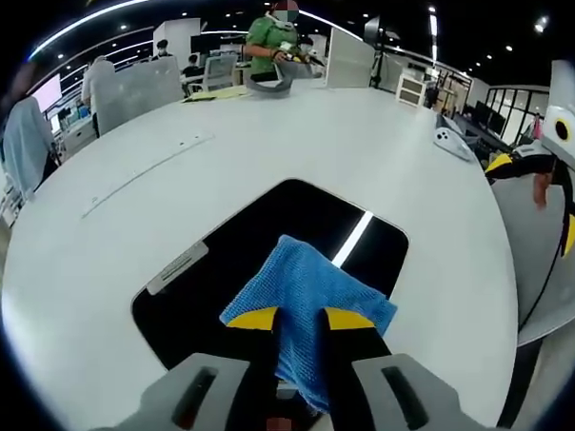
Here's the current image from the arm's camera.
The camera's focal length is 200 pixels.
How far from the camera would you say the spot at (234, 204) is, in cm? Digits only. 22.1
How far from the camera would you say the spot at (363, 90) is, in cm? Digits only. 106.0
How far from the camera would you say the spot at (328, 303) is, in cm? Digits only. 12.2
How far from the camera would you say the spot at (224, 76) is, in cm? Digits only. 223.9
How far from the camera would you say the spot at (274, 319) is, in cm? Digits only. 9.6
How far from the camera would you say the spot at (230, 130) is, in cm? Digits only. 38.7
